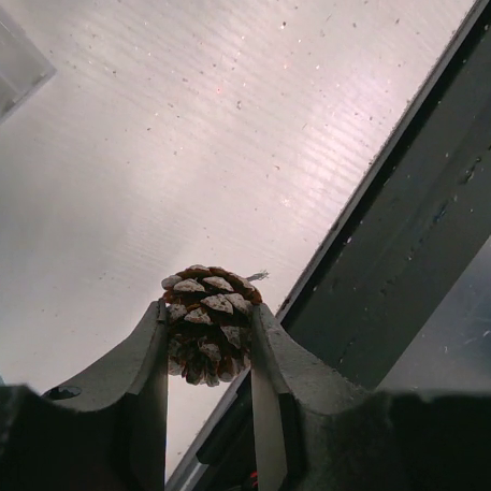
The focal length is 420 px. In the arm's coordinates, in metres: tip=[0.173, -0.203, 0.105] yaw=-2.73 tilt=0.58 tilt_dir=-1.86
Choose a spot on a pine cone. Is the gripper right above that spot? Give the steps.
Pine cone: pixel (210, 301)
Where the gripper would land: (214, 313)
Gap right in the picture ~ -0.002 m
Gap up in the picture ~ 0.006 m
Picture right, in the arm's axes = (cos(yaw), sin(yaw)) = (cos(-2.73), sin(-2.73)) = (-0.916, -0.400)
Picture up, in the arm's axes = (-sin(yaw), cos(yaw)) = (0.400, -0.916)
Move = gap right * picture right + gap up * picture up = -0.002 * (-0.916, -0.400) + 0.006 * (0.400, -0.916) = (0.004, -0.005) m
Goal = tip + move = (0.173, -0.203) + (0.004, -0.005) = (0.177, -0.208) m
Distance to move = sqrt(0.004**2 + (-0.005)**2) = 0.006 m
Lined up (within 0.02 m)? 0.006 < 0.02, so yes
